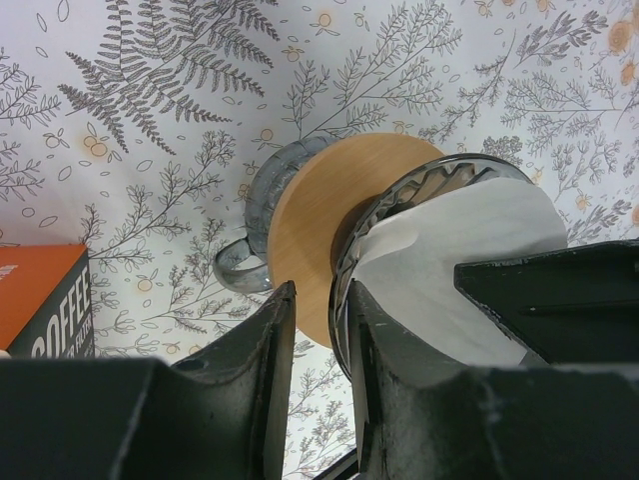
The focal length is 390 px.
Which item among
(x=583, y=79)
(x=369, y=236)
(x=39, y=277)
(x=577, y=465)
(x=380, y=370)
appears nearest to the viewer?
(x=577, y=465)

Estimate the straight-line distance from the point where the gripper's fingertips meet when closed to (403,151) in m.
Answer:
0.089

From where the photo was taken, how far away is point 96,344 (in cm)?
26.9

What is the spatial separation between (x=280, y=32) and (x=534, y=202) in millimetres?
197

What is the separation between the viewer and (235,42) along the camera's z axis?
25.2cm

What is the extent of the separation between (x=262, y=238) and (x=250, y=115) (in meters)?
0.087

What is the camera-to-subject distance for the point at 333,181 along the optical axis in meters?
0.186

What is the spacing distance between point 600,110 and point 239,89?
357mm

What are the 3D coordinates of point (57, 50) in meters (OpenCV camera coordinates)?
(-0.152, -0.108, 0.220)

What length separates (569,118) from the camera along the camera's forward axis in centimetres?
37.5

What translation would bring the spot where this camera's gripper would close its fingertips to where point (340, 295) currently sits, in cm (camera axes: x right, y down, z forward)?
(0.8, 0.3, 1.2)

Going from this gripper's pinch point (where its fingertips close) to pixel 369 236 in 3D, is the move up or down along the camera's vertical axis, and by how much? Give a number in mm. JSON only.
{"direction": "up", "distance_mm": 22}

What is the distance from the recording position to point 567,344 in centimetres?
15.3

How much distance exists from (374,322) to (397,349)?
0.018m

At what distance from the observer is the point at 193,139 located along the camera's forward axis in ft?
0.847

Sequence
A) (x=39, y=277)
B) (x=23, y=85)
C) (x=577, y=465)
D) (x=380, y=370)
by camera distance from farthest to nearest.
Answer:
(x=23, y=85), (x=39, y=277), (x=380, y=370), (x=577, y=465)

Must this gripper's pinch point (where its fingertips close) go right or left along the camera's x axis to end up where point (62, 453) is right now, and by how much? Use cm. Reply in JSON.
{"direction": "left", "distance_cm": 1.8}

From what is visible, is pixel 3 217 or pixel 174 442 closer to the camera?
pixel 174 442

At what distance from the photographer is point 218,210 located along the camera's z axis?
0.906 feet

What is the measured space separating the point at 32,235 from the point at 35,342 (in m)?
0.112

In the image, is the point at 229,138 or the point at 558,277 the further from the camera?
the point at 229,138

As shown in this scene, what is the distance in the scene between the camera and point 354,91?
0.290 meters

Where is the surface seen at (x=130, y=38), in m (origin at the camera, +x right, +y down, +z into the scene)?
(-0.116, -0.121, 0.231)

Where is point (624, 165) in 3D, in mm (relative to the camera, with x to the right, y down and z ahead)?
(325, -82, 421)

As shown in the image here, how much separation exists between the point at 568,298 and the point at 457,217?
55mm

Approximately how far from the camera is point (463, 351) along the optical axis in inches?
6.77

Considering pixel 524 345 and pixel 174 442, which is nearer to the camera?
pixel 174 442
